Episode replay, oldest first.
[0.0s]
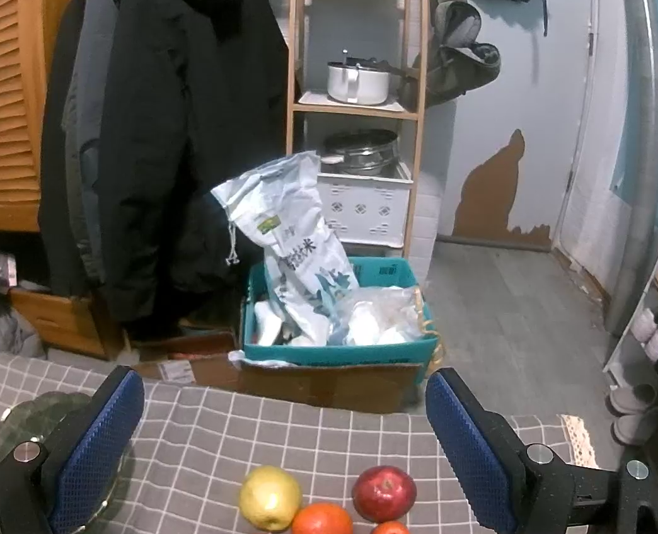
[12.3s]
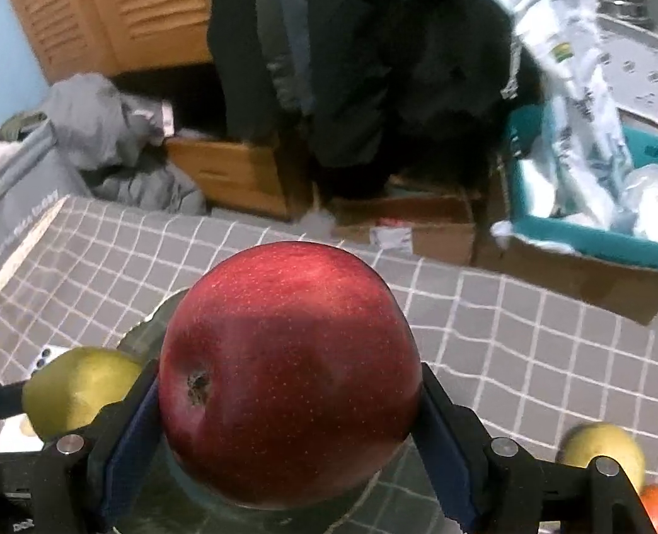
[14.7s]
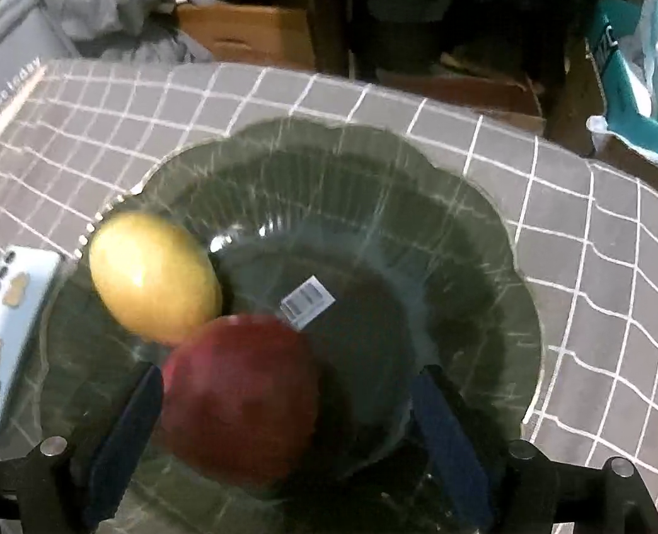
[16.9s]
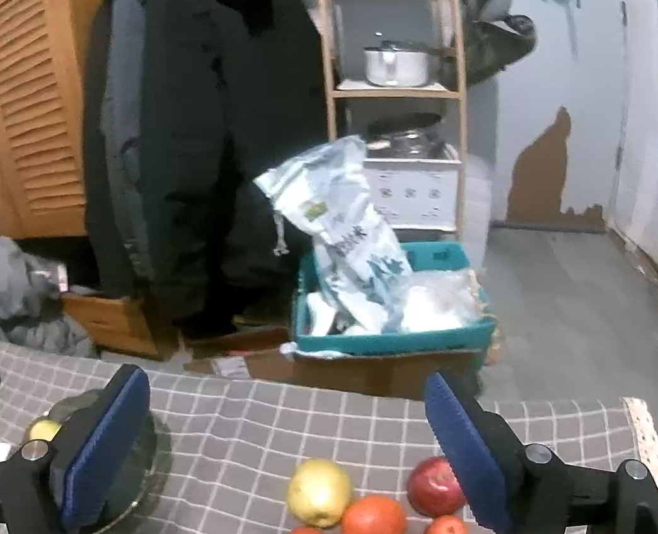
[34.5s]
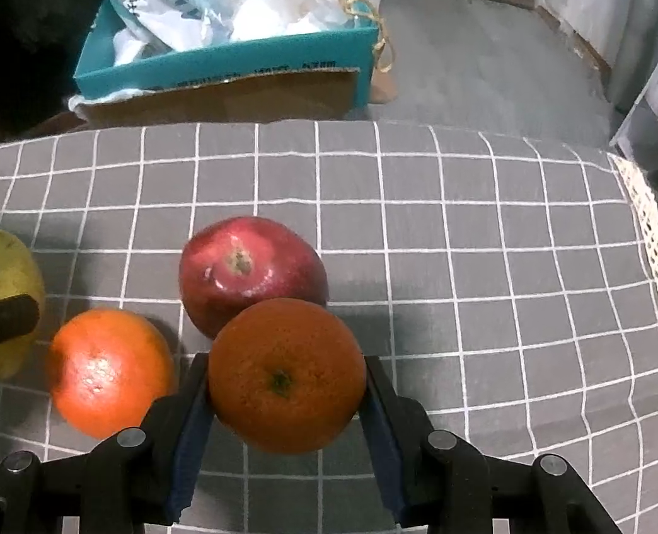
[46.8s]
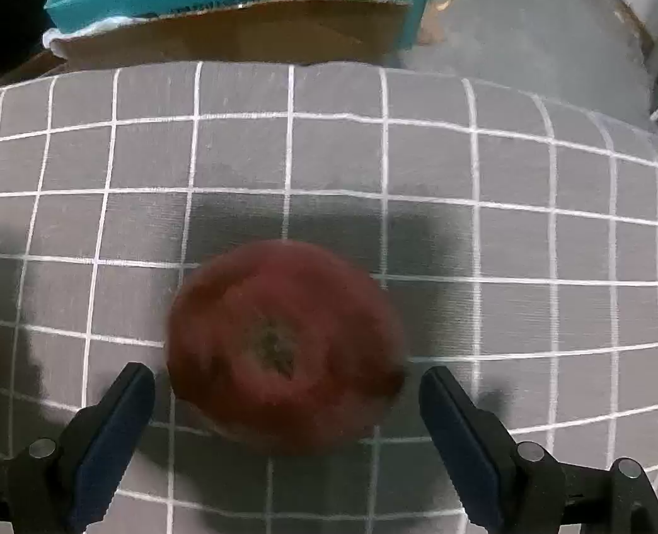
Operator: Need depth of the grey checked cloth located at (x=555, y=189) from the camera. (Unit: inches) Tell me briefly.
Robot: 6.1 inches.
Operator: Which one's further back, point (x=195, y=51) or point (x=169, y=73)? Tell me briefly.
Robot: That would be point (x=195, y=51).
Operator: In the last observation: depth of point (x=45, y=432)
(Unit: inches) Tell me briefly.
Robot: Looks like 4.8 inches.
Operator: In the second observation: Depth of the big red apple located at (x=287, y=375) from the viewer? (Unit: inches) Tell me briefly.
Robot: Somewhere near 3.1 inches.
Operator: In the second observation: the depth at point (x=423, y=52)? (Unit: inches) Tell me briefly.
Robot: It's roughly 20.1 inches from the lens.
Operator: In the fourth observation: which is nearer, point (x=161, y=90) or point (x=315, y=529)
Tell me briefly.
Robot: Pretty sure it's point (x=315, y=529).
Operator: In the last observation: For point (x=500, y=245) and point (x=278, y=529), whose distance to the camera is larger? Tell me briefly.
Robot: That would be point (x=500, y=245).
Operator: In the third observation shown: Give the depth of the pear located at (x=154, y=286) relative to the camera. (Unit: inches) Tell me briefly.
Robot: I'd say 6.7 inches.
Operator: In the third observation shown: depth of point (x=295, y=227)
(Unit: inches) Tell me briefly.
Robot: The depth is 8.7 inches.
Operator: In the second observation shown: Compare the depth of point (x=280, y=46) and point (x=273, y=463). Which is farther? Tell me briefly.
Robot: I think point (x=280, y=46).
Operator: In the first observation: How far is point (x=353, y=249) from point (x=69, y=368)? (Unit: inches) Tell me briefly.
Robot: Best guess: 26.0 inches.
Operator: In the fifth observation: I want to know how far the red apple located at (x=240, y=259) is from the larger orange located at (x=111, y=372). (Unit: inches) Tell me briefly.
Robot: Approximately 3.0 inches.
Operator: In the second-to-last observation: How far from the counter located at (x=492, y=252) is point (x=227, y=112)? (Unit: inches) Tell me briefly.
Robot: Just about 13.5 inches.
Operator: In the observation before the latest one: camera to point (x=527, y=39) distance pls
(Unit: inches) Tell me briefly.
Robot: It's roughly 43.1 inches from the lens.
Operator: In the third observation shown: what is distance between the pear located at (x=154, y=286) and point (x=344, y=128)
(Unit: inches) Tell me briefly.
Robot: approx 4.8 inches
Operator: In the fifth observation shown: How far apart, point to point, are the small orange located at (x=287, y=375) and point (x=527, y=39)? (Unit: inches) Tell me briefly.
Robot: Best guess: 59.4 inches.
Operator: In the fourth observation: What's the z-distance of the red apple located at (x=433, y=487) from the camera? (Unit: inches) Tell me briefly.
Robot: That's 13.3 inches.
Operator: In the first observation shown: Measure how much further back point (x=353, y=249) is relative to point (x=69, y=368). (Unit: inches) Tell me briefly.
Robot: Roughly 16.5 inches.
